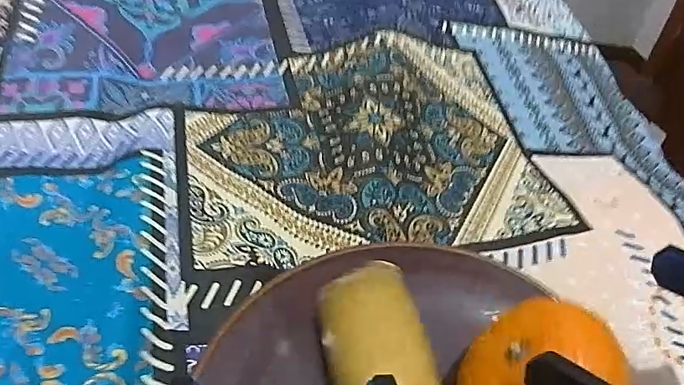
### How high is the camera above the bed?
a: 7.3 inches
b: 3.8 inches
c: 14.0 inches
a

